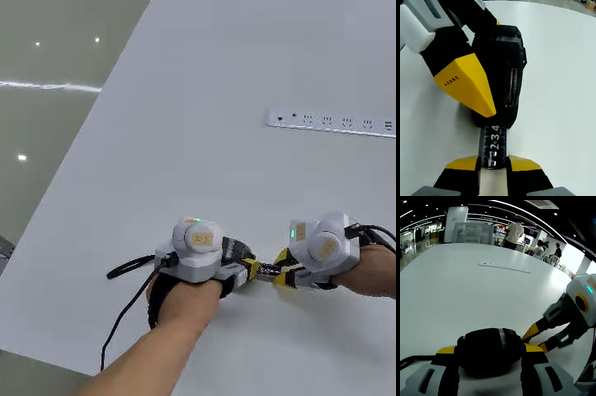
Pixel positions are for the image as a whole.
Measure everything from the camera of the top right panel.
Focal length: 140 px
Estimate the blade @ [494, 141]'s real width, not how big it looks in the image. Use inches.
Best guess: 0.9 inches.
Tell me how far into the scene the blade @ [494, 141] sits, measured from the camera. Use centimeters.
The depth is 11.7 centimeters.
